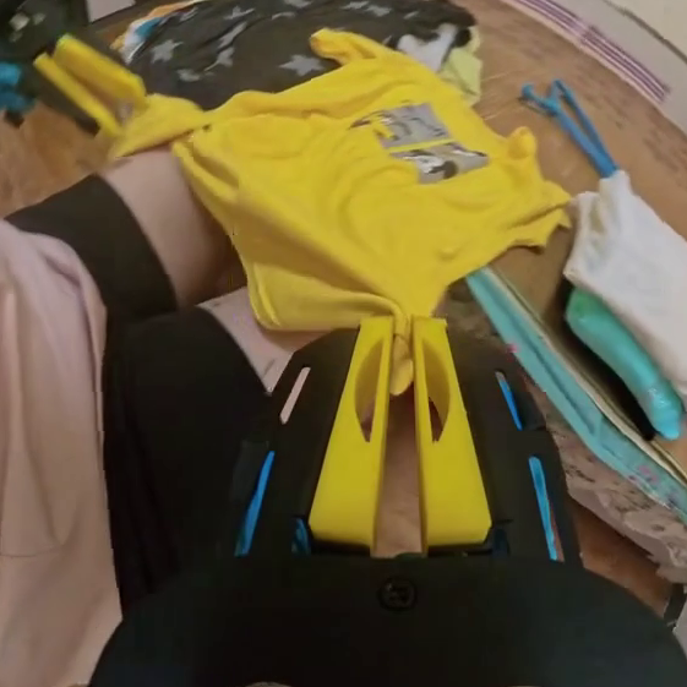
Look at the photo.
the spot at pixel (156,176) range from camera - 315 millimeters.
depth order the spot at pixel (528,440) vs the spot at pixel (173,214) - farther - The spot at pixel (173,214).
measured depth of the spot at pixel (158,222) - 317 millimeters.
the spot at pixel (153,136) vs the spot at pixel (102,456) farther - The spot at pixel (153,136).
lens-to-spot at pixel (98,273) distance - 269 millimeters.
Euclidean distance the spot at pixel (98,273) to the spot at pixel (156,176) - 123 millimeters.
